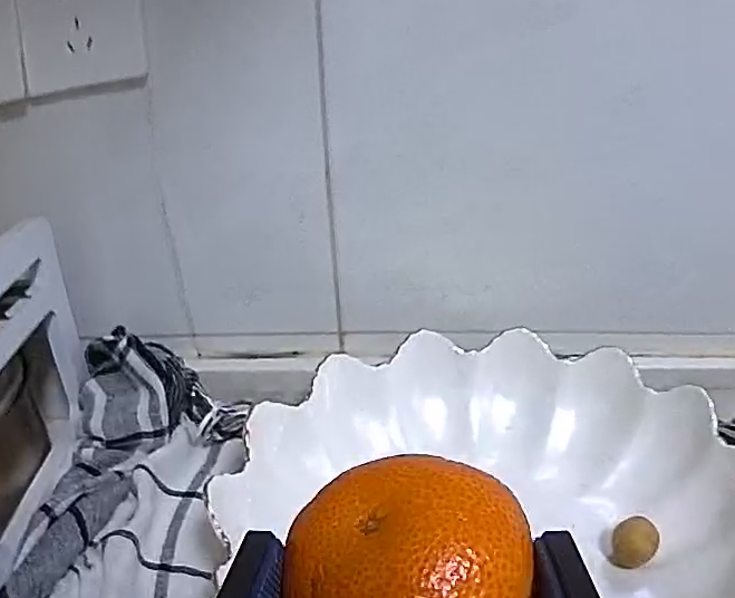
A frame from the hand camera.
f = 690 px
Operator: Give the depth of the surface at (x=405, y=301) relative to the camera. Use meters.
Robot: 0.448m
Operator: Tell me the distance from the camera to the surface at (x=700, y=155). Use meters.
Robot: 0.384m
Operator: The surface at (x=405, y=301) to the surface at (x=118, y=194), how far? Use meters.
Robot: 0.202m
